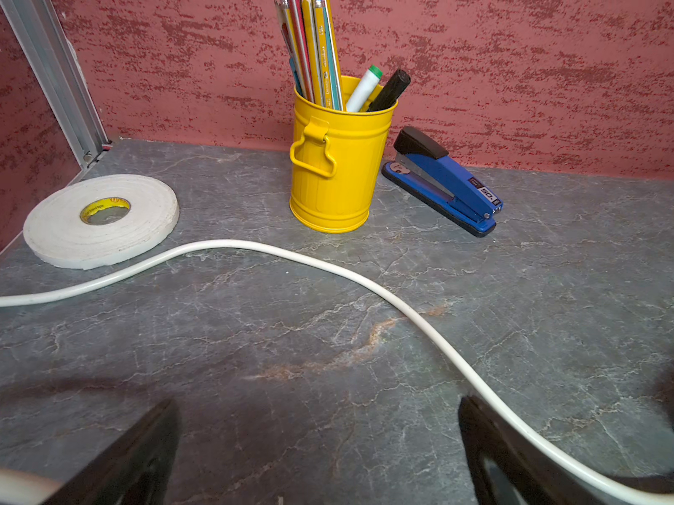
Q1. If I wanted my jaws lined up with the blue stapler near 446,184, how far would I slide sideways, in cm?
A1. Looks like 14.8 centimetres to the right.

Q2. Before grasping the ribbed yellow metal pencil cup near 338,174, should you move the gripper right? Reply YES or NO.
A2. YES

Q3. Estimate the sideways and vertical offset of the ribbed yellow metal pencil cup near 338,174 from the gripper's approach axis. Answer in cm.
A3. You'd move 1.8 centimetres to the right and 3.1 centimetres up.

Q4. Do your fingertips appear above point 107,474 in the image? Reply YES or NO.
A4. YES.

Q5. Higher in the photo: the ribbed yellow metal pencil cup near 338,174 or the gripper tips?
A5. The ribbed yellow metal pencil cup near 338,174 is higher in the photo.

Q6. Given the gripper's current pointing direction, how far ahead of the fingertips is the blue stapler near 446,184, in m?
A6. About 0.261 metres along the axis.

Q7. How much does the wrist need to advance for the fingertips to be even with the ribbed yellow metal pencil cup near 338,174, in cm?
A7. Around 19.2 centimetres forward.

